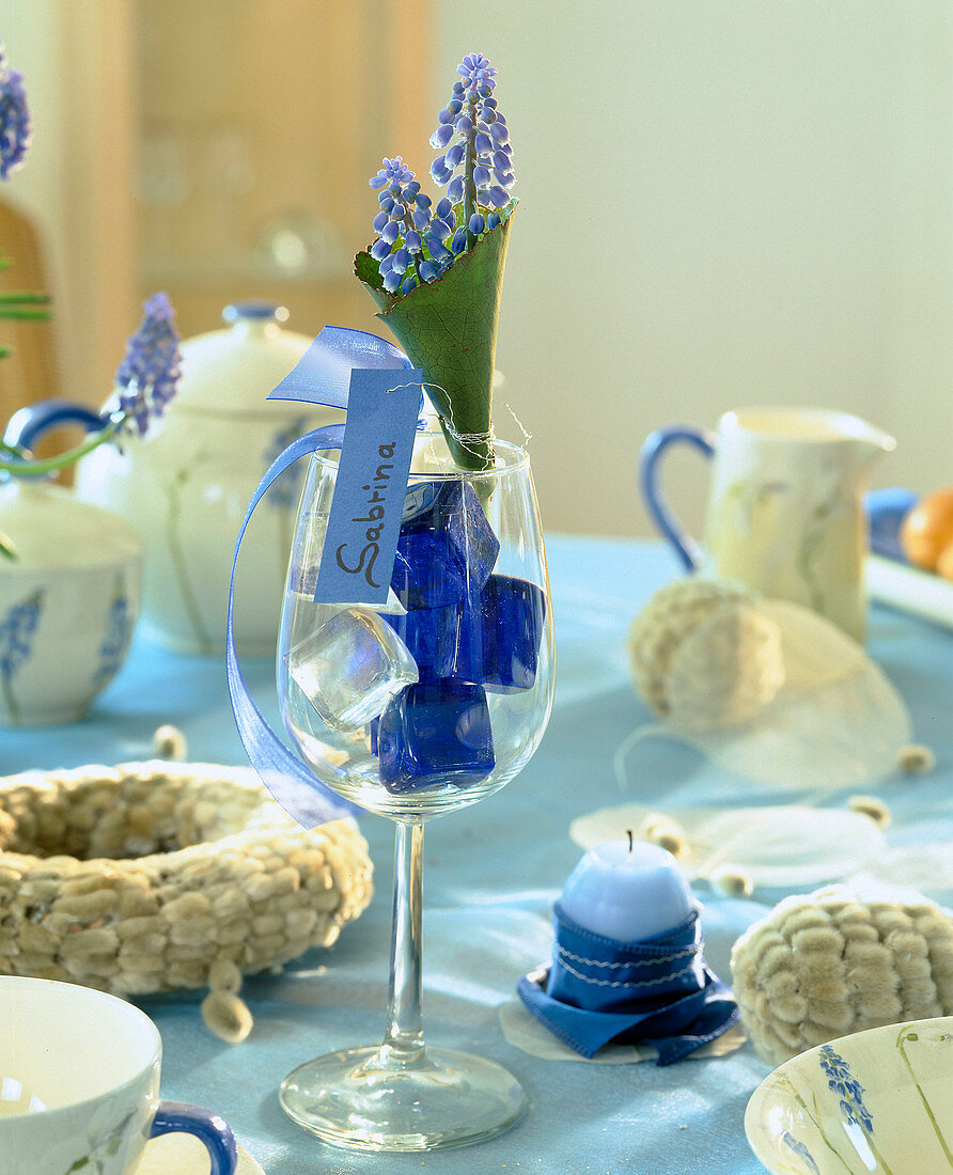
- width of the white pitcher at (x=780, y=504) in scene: 0.112 m
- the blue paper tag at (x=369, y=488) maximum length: 0.058 m
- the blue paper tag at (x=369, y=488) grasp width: 0.017 m
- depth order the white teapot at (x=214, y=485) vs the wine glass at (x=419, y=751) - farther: The white teapot
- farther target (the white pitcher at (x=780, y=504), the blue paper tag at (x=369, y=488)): The white pitcher
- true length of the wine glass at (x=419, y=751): 0.184 m
